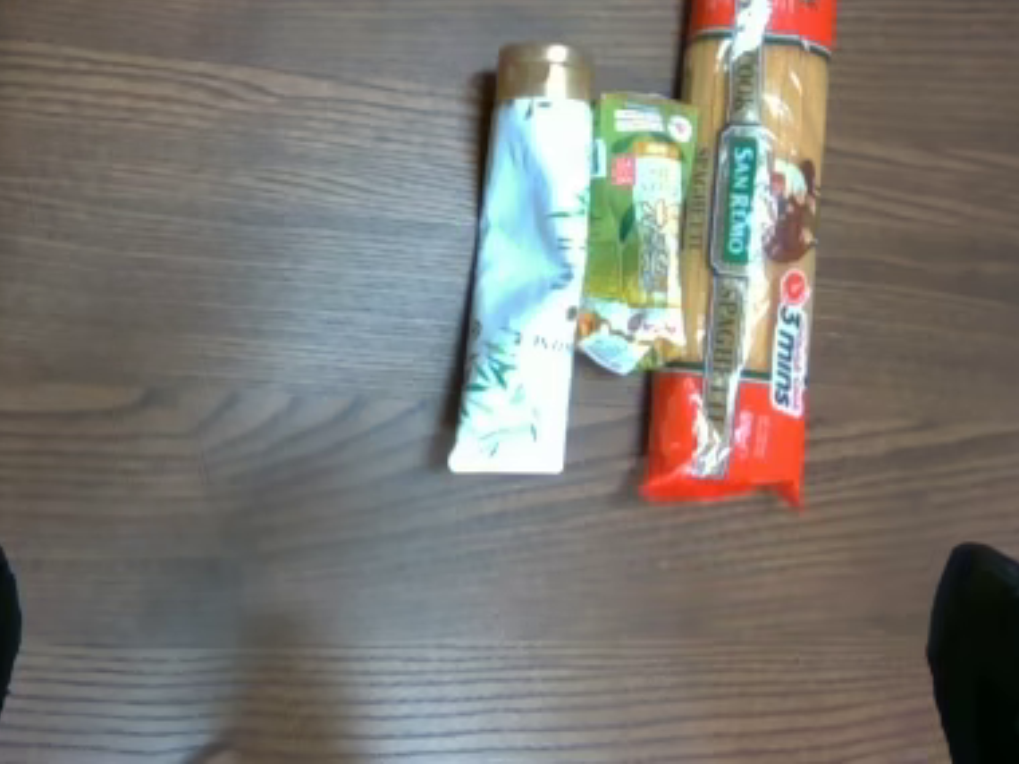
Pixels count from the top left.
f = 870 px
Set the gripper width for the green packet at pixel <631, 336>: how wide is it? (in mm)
41 millimetres
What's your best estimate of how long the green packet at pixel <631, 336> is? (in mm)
138 millimetres
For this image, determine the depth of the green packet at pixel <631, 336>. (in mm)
428 millimetres
